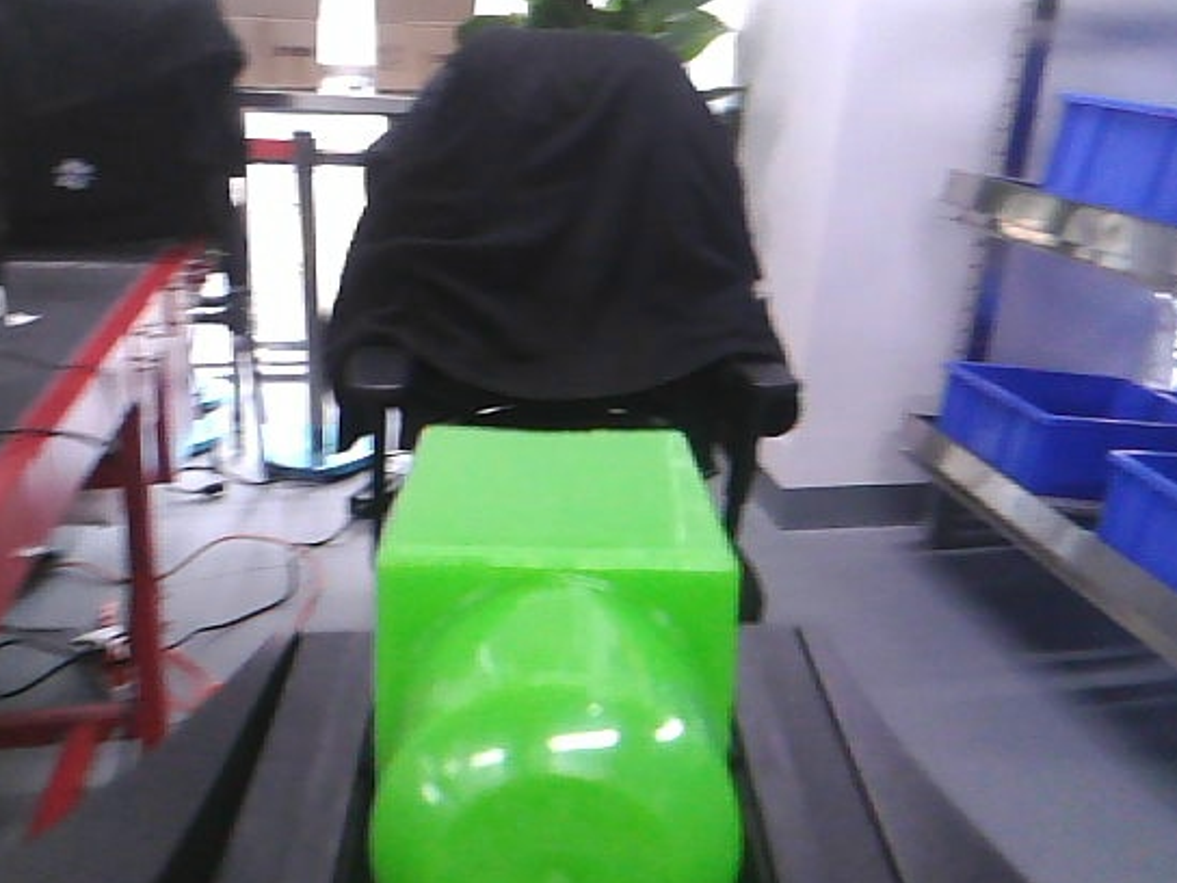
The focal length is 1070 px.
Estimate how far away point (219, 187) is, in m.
1.766
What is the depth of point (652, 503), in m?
0.104
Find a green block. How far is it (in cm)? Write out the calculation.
Pixel: (557, 550)
Edge pixels: (373, 693), (734, 693)
Span in the image = 734 - 373 = 361 px
True span ≈ 3.1 cm
Depth = focal length × true span / span in the image = 1070 × 3.1 / 361 = 9.2 cm
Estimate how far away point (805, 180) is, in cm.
236.0
